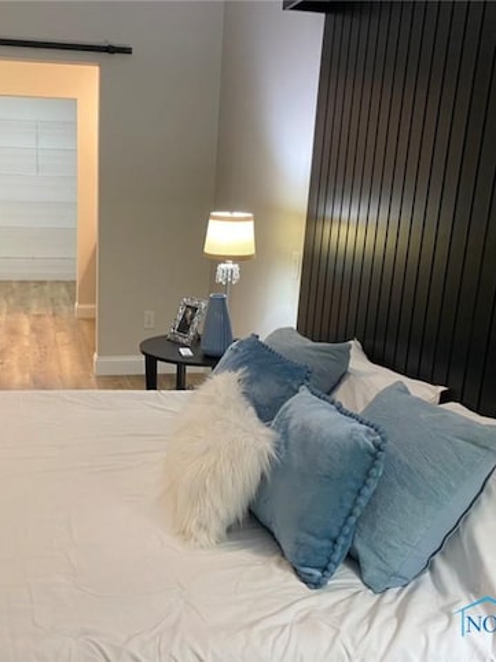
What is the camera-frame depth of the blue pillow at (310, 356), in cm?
207.2
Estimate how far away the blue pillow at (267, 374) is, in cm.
186.3
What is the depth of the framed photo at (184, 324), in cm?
329.1
